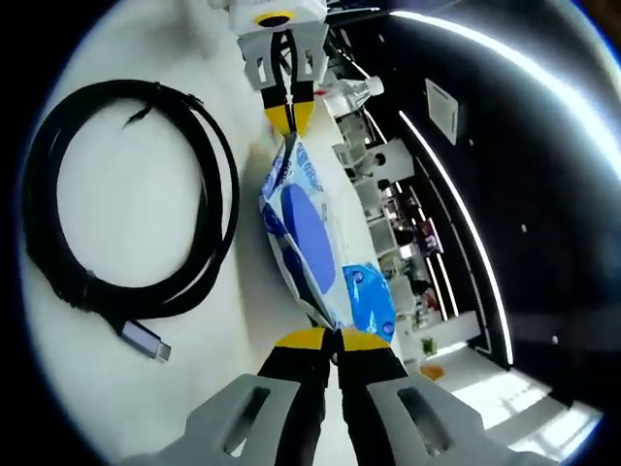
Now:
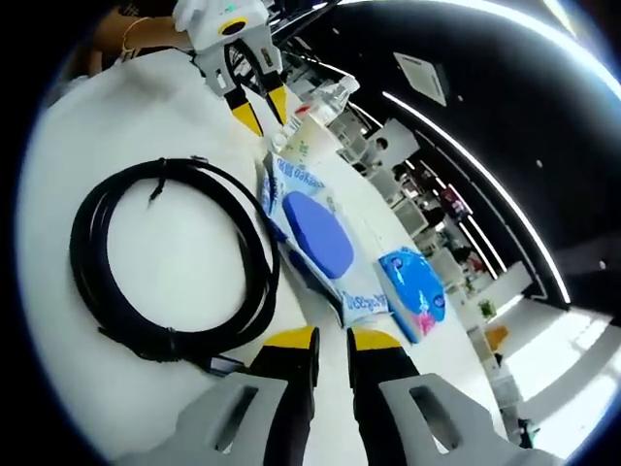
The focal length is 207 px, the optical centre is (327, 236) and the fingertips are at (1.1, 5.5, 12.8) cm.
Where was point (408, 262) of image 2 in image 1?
[370, 280]
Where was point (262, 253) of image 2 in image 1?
[219, 216]
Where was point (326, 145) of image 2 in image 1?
[328, 133]
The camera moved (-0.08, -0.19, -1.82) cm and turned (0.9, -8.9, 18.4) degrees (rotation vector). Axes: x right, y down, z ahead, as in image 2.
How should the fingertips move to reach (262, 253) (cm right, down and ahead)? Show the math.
In image 1: (219, 216)
Lens distortion: small
With the camera's turn undone = (219, 216) rotated by (-0.9, 8.9, -18.4) degrees = (256, 248)
Parallax in x = 256 - 262 = -6 px, too small to triangulate
Depth by eye ≈ 13.7 cm
Right of the camera ≈ -4.5 cm
Down from the camera ≈ 1.2 cm
From the fingertips = (right, down, depth) - fingertips = (-4.5, 1.2, 13.7) - (1.1, 5.5, 12.8) = (-5.6, -4.3, 0.9) cm
Between the fingers? no
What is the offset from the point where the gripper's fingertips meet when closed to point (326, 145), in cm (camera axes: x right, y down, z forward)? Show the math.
In image 1: (328, 133)
Lens distortion: small
With the camera's turn undone = (328, 133) rotated by (-0.9, 8.9, -18.4) degrees = (328, 137)
Parallax in y = 137 - 145 = -8 px, too small to triangulate
Depth by eye ≈ 27.4 cm
Right of the camera ≈ -0.2 cm
Down from the camera ≈ -13.0 cm
From the fingertips = (right, down, depth) - fingertips = (-0.2, -13.0, 27.4) - (1.1, 5.5, 12.8) = (-1.3, -18.5, 14.6) cm
Between the fingers? no
